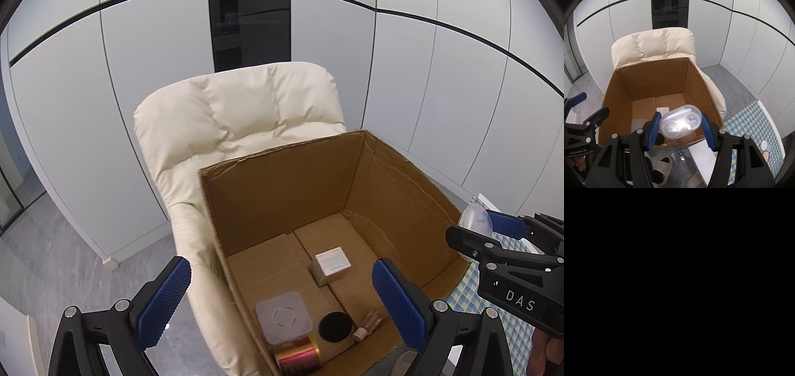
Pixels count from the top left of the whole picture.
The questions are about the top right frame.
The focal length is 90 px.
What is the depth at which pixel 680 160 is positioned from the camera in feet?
1.87

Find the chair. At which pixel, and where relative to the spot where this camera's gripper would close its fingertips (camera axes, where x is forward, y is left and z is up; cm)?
[653,41], offset (31.3, 15.5, 32.1)

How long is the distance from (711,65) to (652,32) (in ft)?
4.05

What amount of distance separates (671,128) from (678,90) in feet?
1.17

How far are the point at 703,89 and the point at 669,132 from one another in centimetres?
18.6

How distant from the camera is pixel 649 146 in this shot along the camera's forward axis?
63mm

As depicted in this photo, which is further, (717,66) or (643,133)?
(717,66)

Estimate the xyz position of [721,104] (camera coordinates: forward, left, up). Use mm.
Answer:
(328, -166, -53)

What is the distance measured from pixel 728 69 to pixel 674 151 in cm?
143.4

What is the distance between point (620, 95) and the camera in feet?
0.98

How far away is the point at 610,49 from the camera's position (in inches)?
22.42

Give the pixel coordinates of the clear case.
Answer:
[680, 122]

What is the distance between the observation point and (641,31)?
61.2 centimetres

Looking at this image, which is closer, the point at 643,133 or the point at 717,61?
the point at 643,133

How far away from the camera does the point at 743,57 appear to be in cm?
98.3

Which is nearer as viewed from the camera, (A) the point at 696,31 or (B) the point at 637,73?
(B) the point at 637,73

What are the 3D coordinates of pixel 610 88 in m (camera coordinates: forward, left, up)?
(0.223, 0.226, 0.007)

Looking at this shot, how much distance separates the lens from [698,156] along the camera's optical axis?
250 millimetres

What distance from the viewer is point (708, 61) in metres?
1.31

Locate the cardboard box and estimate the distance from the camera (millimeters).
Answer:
(624, 92), 345 millimeters
